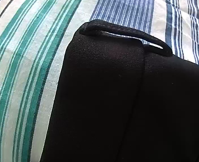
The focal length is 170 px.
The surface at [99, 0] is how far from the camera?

0.152 meters

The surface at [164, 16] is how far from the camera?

0.158 meters

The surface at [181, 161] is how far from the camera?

0.084 meters

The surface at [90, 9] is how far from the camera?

0.145 meters

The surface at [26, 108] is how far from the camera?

0.104 meters

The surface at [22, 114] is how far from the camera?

0.101 meters

